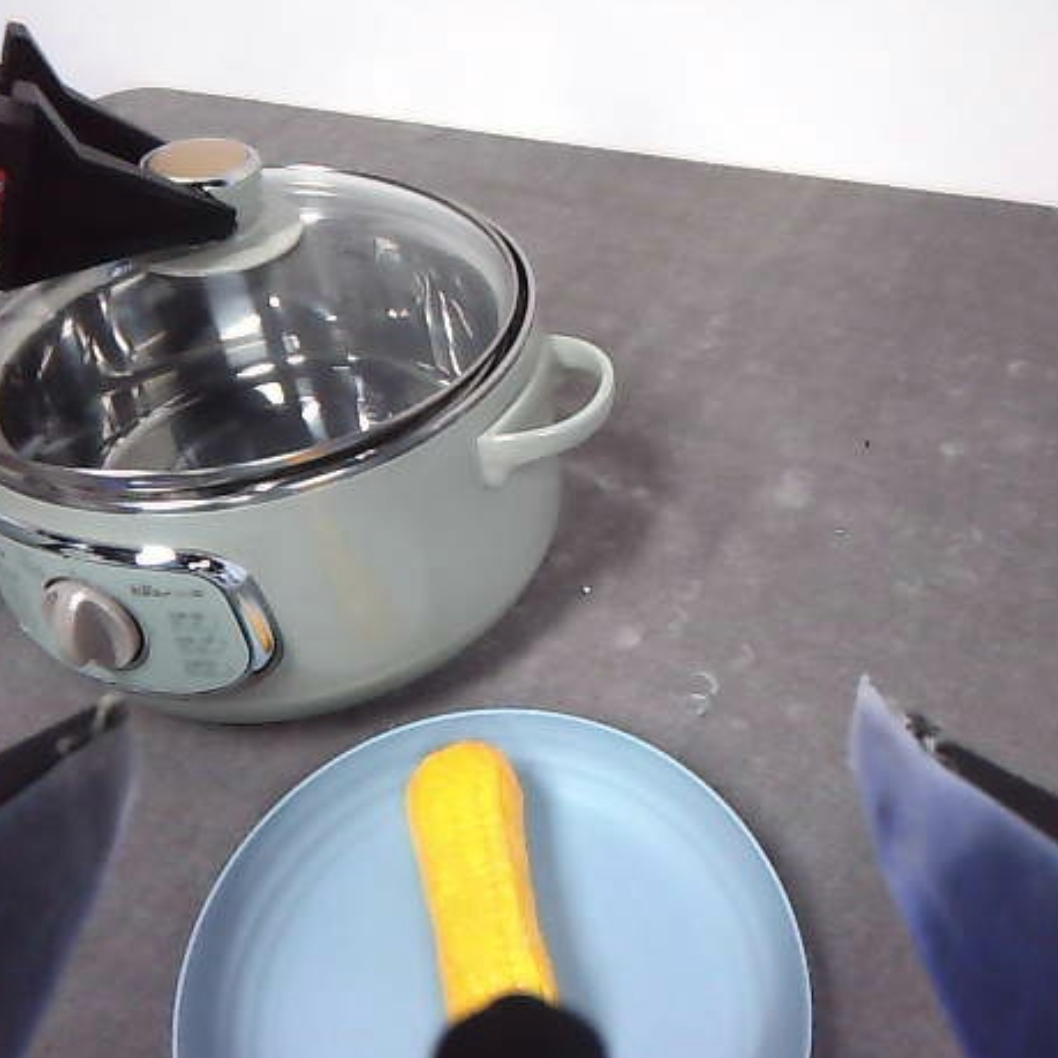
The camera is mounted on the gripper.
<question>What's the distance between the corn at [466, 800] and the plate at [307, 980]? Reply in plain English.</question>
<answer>They're about 8.0 cm apart.</answer>
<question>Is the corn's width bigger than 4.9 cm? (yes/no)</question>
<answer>no</answer>
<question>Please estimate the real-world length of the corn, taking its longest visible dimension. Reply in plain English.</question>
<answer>It comes to about 8.9 cm.</answer>
